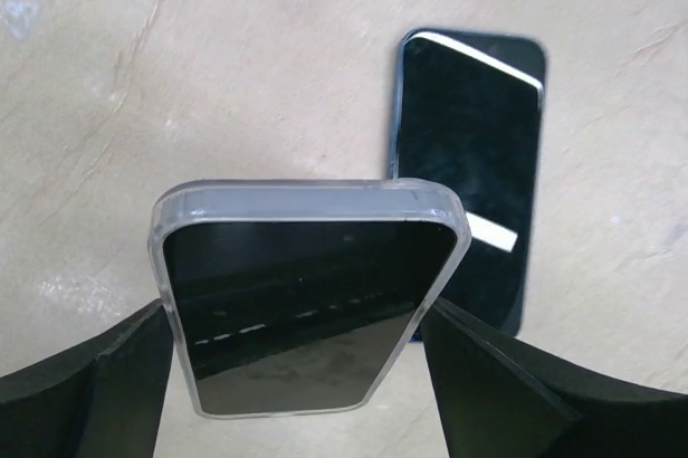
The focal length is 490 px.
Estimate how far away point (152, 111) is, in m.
0.22
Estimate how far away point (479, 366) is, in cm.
10.0
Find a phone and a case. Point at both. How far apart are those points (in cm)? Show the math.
Phone: at (304, 265), depth ≈ 10.4 cm
Case: at (409, 200), depth ≈ 9.7 cm
Offset across the image ≈ 2.5 cm
Depth offset = 10.4 - 9.7 = 0.7 cm
Distance = √(offset across the image² + depth offset²) = √(2.5² + 0.7²) = 2.6 cm
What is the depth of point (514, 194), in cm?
23.0
